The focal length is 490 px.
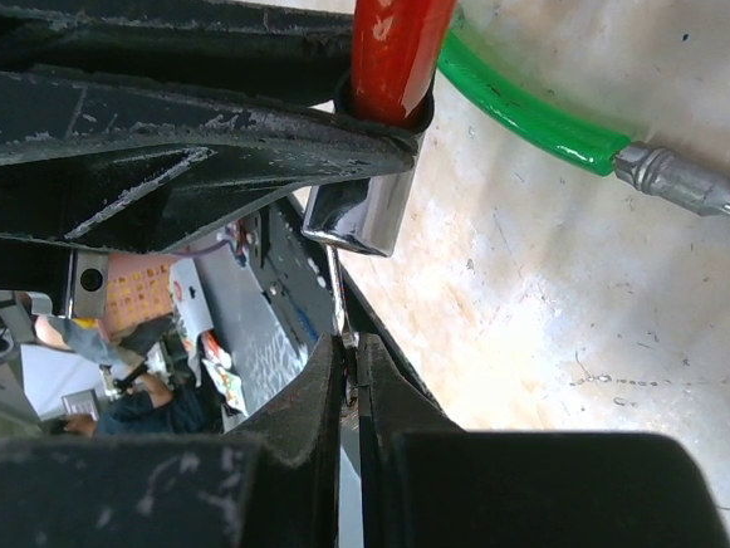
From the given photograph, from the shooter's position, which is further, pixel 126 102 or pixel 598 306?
pixel 598 306

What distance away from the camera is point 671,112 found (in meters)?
0.115

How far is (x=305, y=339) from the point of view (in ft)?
1.314

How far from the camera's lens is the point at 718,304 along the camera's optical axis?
0.116 meters

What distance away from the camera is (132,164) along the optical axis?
0.323 ft

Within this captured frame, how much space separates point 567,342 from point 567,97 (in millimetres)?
77

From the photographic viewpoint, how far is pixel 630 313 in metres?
0.139

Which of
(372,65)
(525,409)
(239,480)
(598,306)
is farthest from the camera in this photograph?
(525,409)

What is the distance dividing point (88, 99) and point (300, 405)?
0.061 m

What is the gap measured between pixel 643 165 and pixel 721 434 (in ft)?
0.237

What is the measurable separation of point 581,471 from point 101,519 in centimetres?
3.1

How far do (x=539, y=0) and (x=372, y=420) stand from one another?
126mm

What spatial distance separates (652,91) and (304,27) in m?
0.087

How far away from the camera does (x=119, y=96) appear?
7.6 cm

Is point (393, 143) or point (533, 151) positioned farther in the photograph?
point (533, 151)

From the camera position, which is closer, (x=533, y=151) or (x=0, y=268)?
(x=0, y=268)

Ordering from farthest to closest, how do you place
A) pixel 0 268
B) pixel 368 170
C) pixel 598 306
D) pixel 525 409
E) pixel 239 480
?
pixel 525 409 > pixel 598 306 > pixel 0 268 > pixel 368 170 > pixel 239 480

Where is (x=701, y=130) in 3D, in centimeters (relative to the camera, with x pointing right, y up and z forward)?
(7.7, 3.3, 11.0)

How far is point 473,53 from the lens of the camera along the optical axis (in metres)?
0.159

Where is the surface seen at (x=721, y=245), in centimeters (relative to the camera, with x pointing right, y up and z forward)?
(8.3, 0.7, 11.2)

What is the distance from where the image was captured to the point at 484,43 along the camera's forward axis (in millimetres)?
161

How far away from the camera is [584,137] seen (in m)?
0.126

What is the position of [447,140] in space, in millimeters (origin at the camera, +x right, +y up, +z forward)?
(32, 52, 190)
